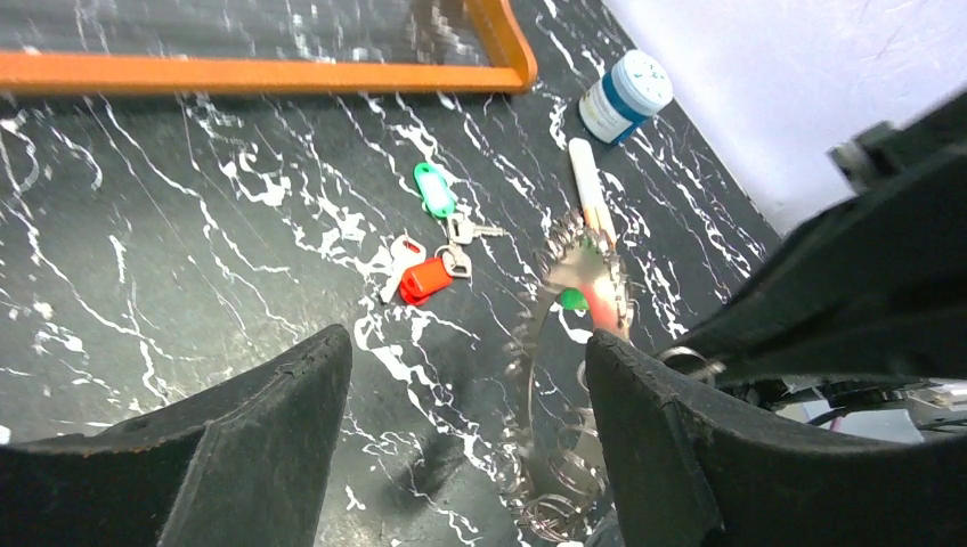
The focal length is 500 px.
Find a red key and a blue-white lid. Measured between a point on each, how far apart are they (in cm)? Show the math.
Red key: at (428, 278), depth: about 34.4 cm
Blue-white lid: at (642, 84), depth: about 46.8 cm
Offset across the image: about 26.7 cm
Depth offset = 46.8 - 34.4 = 12.4 cm
Straight-line distance = sqrt(offset across the image^2 + depth offset^2) = sqrt(26.7^2 + 12.4^2) = 29.4 cm
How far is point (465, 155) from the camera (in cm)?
41.6
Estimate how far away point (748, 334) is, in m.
0.147
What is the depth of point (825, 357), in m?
0.132
